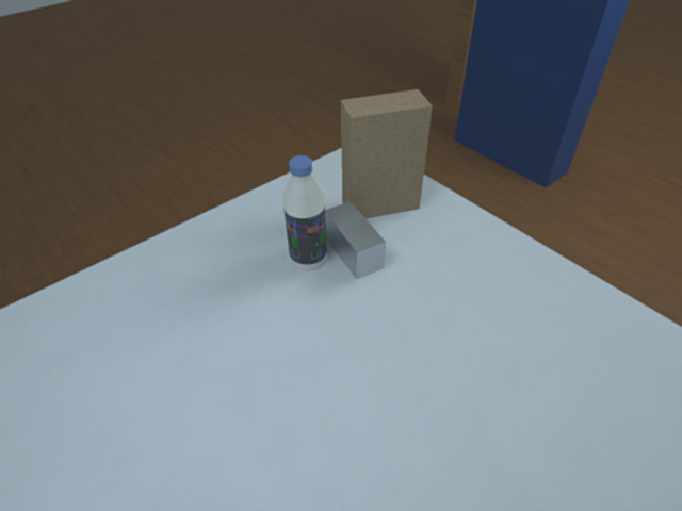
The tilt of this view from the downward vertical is 46 deg.
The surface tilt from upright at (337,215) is 89 deg.
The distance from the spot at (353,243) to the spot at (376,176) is 5 in.
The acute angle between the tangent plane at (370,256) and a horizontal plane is 90 deg.
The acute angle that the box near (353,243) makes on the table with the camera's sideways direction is 62 deg.
